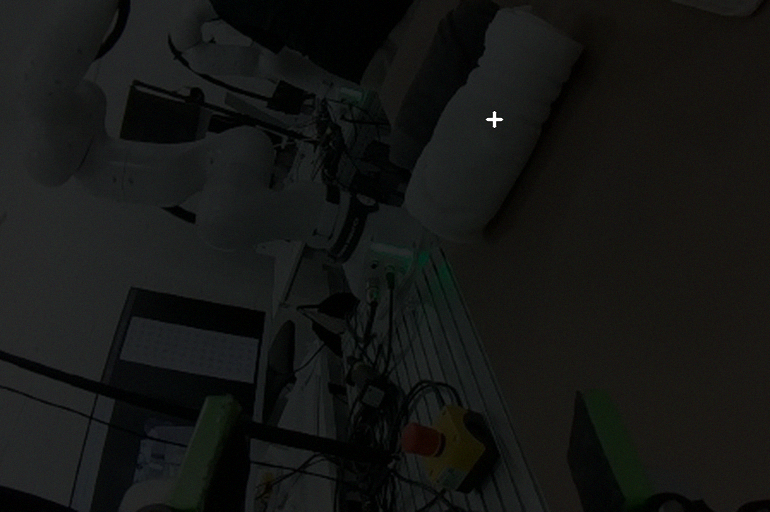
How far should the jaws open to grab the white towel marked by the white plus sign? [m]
Roughly 0.086 metres.
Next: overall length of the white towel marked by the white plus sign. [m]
Roughly 0.210 metres.
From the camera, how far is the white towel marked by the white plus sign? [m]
Roughly 0.505 metres.
